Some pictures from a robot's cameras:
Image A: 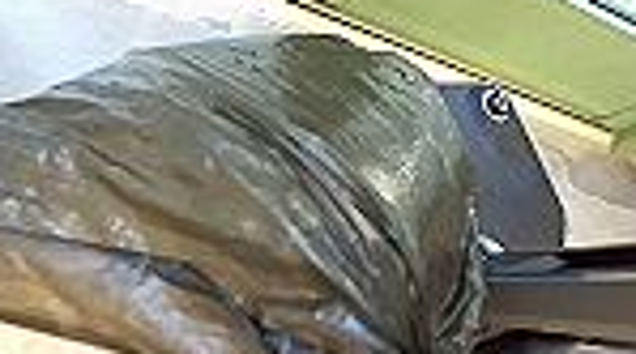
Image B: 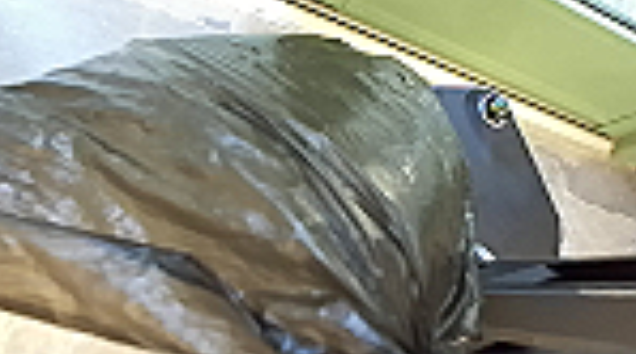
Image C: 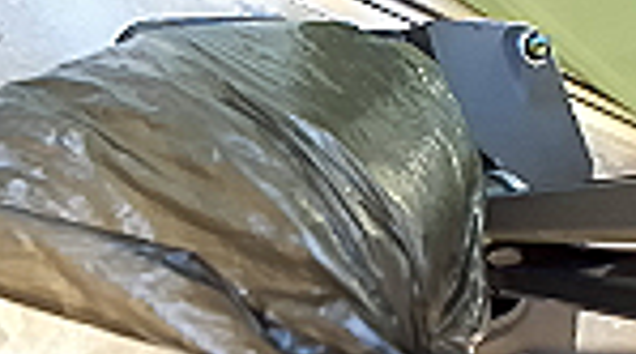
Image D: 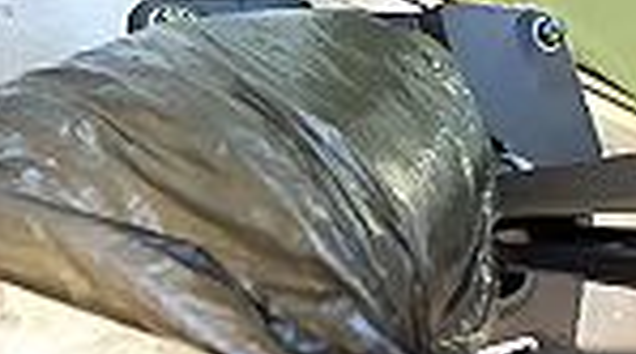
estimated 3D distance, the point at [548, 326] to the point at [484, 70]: 36cm.
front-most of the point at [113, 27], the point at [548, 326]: The point at [548, 326].
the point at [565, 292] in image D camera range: 52cm.
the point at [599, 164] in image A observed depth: 122cm.
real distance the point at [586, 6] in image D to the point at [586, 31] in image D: 11cm.
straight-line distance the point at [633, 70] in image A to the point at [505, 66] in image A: 30cm.
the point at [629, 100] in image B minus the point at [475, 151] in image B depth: 45cm.
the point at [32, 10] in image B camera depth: 72cm.
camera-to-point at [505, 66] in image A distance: 104cm.
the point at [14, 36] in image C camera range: 65cm.
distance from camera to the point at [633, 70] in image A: 99cm.
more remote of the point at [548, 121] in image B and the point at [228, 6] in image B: The point at [548, 121] in image B.
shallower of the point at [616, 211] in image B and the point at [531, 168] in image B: The point at [531, 168] in image B.
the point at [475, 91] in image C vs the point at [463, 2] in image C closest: The point at [475, 91] in image C.
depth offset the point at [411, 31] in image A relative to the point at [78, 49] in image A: 22cm.
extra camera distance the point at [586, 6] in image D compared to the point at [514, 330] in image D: 46cm.
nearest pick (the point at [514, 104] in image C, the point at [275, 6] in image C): The point at [514, 104] in image C.
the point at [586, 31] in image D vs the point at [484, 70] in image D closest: The point at [484, 70] in image D.
